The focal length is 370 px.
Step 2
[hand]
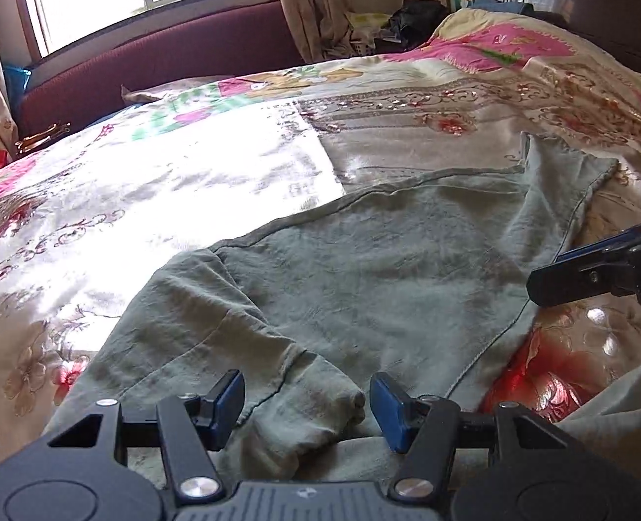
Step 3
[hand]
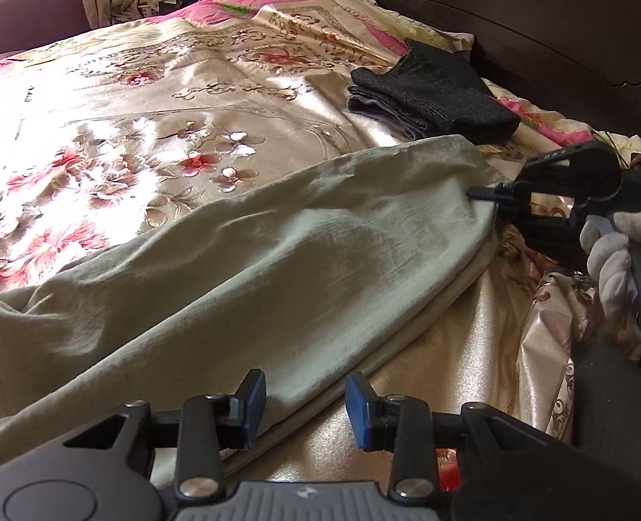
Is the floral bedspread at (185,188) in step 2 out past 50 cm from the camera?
Nope.
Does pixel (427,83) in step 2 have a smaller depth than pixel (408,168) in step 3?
Nope.
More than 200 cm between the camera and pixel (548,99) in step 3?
Nope.
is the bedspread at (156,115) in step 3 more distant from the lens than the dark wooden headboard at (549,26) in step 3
Nope.
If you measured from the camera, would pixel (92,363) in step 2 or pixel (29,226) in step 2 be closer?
Pixel (92,363) in step 2.
